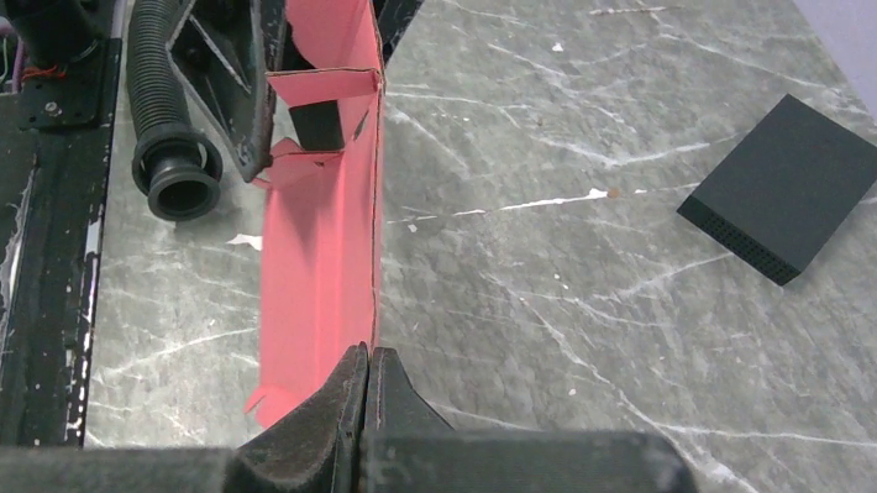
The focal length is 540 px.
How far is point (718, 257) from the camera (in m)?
0.435
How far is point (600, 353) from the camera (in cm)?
40.0
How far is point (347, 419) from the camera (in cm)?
9.2
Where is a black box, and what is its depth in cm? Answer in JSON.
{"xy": [772, 203], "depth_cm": 42.7}
